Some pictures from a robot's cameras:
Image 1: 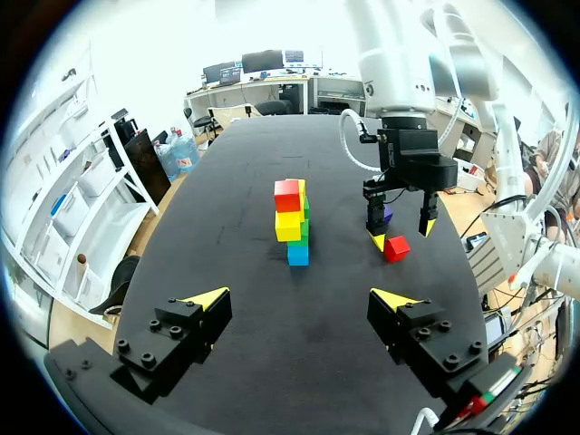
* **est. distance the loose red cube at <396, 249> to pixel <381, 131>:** 17.6 centimeters
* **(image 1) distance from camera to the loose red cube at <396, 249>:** 26.9 centimeters
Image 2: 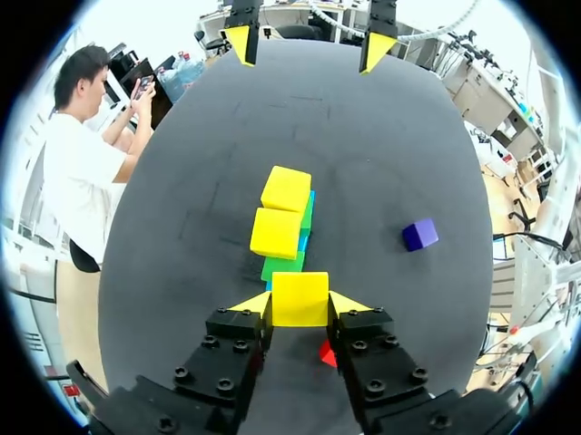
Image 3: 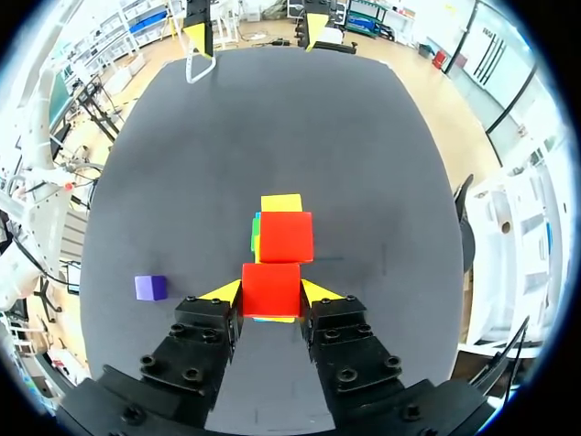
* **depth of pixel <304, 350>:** 18.9 centimeters
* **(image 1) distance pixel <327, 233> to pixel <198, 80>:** 312.5 centimeters
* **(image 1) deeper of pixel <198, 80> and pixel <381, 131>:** Pixel <198, 80>
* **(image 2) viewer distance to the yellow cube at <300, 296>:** 9.8 centimeters
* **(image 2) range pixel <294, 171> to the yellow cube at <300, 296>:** 8.9 centimeters
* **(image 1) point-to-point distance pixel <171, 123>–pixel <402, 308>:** 273.0 centimeters
